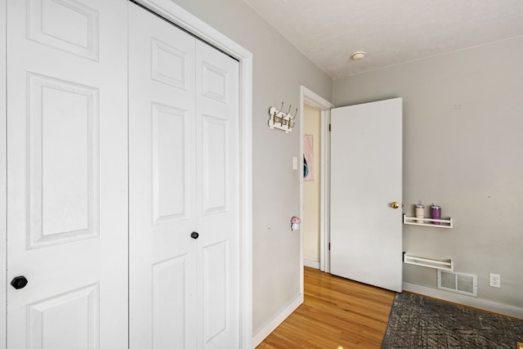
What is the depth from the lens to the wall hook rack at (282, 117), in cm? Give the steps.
Edge pixels: (282, 102), (283, 131)
Physical span across the line of sight ≈ 23.8 cm
Apparent span = sqrt((283 - 282)^2 + (131 - 102)^2) = 29 px
Focal length ≈ 250 px
Depth = focal length * physical span / apparent span = 250 * 23.8 / 29 = 205.2 cm
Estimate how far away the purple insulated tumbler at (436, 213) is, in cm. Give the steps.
Edge pixels: (435, 204), (435, 224)
Physical span across the line of sight ≈ 20.1 cm
Apparent span = 224 - 204 = 20 px
Depth = focal length * physical span / apparent span = 250 * 20.1 / 20 = 251.2 cm
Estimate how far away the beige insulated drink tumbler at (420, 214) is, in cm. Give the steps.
Edge pixels: (419, 202), (419, 223)
Physical span across the line of sight ≈ 21.4 cm
Apparent span = 223 - 202 = 21 px
Depth = focal length * physical span / apparent span = 250 * 21.4 / 21 = 254.8 cm
